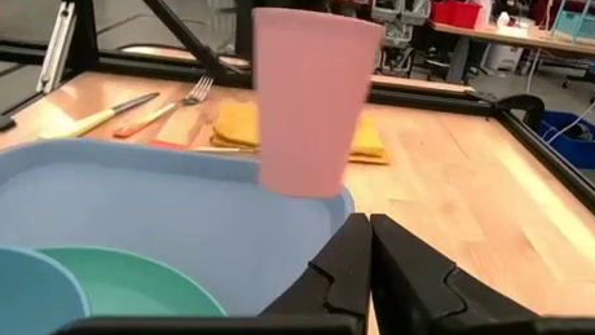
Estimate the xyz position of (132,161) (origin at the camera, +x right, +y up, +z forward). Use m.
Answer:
(-0.175, 0.007, 0.458)

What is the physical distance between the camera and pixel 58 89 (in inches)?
25.03

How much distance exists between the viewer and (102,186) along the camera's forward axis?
1.395 ft

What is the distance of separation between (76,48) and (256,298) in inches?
22.70

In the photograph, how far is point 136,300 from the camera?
0.920ft

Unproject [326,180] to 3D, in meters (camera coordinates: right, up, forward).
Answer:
(0.019, -0.008, 0.267)

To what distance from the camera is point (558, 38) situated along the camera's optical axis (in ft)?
7.95

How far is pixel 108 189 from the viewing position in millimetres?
422

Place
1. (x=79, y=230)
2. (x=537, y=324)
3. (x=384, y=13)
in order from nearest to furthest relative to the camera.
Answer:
(x=537, y=324) → (x=79, y=230) → (x=384, y=13)

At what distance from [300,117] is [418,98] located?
1.812 feet

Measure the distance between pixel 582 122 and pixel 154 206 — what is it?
129.15 inches

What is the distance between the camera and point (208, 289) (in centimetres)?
32.3

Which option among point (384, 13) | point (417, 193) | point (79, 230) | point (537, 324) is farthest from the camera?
point (384, 13)

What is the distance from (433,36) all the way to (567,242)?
8.308 feet

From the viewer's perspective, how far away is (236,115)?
0.60 metres

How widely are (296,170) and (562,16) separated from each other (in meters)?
2.92

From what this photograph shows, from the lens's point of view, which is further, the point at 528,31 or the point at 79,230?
the point at 528,31

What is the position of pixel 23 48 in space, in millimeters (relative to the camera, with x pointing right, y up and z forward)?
(-460, 201, 727)

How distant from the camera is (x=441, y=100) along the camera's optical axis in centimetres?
74.5

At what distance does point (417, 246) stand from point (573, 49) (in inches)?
111.39

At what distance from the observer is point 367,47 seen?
229 millimetres

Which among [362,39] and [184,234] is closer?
[362,39]
